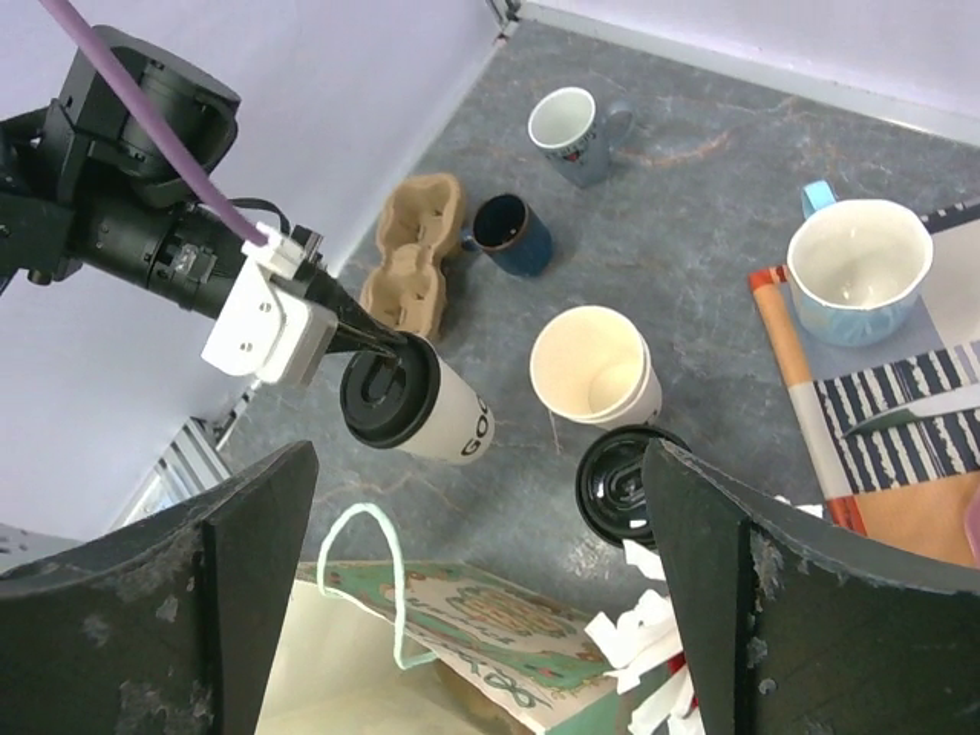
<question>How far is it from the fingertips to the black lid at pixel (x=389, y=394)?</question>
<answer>It measures 28.9 cm.</answer>
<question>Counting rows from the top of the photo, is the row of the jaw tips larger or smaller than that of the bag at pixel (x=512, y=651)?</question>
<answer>The row number is smaller for the jaw tips.</answer>
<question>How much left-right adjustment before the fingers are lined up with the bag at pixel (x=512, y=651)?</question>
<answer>Close to 1.6 cm right.</answer>
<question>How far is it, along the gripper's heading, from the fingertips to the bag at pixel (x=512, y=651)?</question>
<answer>Still 1.9 cm.</answer>
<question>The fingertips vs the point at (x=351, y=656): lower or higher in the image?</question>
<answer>The fingertips are higher in the image.</answer>
